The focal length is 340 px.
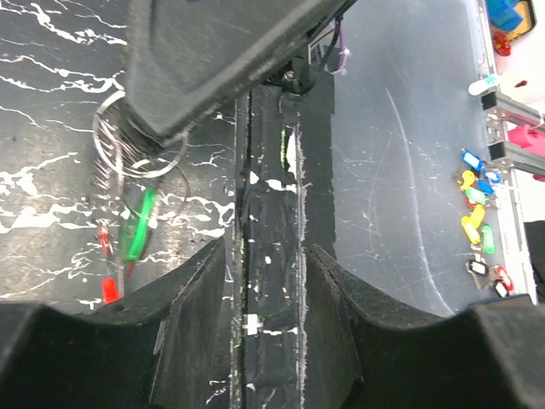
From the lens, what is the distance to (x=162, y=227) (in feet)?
1.065

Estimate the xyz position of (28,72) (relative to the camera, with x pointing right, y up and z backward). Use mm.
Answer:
(-214, 121, -298)

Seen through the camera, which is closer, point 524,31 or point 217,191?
point 217,191

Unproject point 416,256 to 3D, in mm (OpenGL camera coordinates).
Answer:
(222, -72, -490)

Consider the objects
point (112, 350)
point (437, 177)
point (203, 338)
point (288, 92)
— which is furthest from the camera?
point (437, 177)

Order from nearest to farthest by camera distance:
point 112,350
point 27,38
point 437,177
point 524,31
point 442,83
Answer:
1. point 112,350
2. point 27,38
3. point 437,177
4. point 442,83
5. point 524,31

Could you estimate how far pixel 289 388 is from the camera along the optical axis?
1.164ft

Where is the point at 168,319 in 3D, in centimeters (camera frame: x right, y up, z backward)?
(-2.1, -2.4, -7.1)

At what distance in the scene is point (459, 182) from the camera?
575mm

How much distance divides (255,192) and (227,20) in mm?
300

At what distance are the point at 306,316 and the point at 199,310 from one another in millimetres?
300

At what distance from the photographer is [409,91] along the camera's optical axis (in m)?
0.559

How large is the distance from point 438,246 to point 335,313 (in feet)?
1.647

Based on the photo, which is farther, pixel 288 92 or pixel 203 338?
pixel 288 92

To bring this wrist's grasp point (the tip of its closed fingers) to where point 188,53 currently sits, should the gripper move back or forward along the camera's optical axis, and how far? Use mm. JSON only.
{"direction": "back", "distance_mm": 69}

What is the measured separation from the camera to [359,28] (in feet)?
1.747

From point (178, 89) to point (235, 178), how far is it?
297mm

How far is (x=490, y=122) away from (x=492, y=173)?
0.117 metres

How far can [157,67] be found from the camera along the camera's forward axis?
0.077 meters

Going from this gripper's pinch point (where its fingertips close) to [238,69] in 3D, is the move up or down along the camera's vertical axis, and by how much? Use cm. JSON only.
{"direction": "up", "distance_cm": 5.4}

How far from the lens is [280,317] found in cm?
36.7

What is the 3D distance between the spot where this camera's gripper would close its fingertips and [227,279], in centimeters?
20.7

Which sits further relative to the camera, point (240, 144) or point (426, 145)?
point (426, 145)

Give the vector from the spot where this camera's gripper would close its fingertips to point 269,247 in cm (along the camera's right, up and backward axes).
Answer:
(0.5, -2.7, -22.9)

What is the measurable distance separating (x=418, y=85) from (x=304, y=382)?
50.8 centimetres

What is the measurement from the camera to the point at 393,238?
473 millimetres

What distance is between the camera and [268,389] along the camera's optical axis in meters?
0.344
